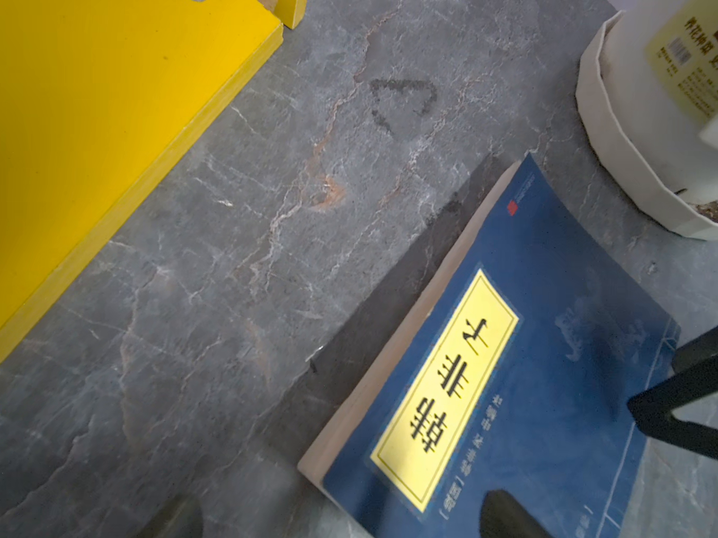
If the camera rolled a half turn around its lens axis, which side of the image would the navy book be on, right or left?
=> left
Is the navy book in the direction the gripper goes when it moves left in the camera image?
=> no
